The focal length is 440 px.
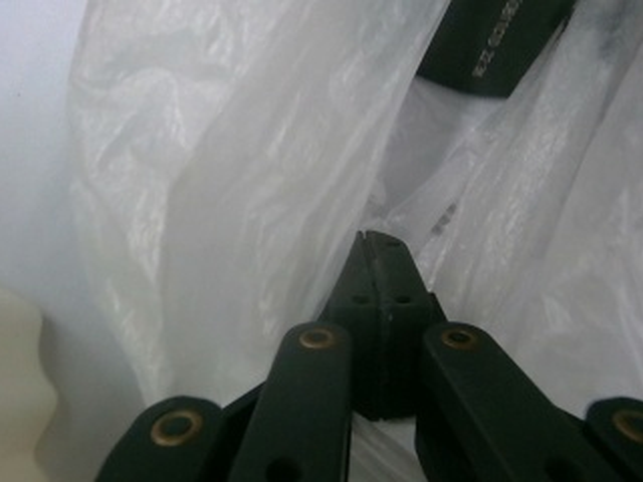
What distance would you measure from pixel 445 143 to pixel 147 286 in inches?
3.43

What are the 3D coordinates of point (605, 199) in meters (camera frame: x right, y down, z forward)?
(0.081, -0.012, 0.124)

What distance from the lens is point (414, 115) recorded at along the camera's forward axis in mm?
121

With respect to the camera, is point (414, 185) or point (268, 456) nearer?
point (268, 456)

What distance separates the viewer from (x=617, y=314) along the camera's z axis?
11.2 cm

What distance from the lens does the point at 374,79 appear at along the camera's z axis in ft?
0.40

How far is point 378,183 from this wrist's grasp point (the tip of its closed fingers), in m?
0.02

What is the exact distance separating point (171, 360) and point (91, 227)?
0.04 metres

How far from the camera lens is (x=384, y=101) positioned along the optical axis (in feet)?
0.39

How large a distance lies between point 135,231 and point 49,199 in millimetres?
43

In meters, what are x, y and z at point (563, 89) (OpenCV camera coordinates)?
(0.071, -0.045, 0.128)

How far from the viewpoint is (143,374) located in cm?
9.8

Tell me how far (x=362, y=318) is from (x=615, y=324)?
7.5 cm

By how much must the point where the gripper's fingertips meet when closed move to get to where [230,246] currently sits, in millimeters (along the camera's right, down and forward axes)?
(-31, -6, -9)

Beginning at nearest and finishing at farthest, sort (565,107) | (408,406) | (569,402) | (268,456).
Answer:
(268,456)
(408,406)
(569,402)
(565,107)

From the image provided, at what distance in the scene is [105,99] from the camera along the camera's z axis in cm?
11.2

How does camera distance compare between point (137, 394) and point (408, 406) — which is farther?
point (137, 394)

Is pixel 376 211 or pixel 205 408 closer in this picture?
pixel 205 408

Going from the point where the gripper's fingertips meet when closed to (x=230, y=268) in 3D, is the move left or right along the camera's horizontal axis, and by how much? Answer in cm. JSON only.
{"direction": "left", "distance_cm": 3.1}

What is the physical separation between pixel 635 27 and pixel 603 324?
9.4 cm

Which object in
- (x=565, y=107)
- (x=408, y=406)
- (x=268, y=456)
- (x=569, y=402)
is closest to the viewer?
(x=268, y=456)

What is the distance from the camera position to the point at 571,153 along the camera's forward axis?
0.405 ft

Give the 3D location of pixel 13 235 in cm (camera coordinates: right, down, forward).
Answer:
(-8.6, -0.1, 12.1)

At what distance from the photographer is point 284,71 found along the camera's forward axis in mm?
120

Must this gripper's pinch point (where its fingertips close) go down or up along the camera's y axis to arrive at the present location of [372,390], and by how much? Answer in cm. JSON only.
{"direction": "down", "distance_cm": 1.9}

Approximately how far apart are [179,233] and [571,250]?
10.2 cm

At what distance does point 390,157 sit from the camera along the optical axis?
117 millimetres
